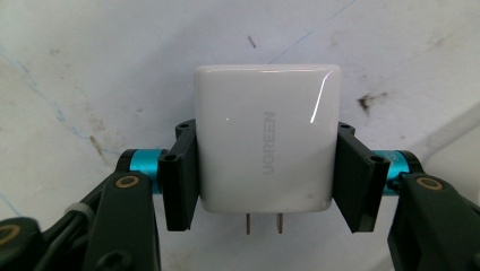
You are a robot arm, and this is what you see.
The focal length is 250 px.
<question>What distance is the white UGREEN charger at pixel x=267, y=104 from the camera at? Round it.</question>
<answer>~8 centimeters</answer>
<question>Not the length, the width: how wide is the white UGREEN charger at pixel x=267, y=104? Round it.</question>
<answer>~5 centimeters</answer>
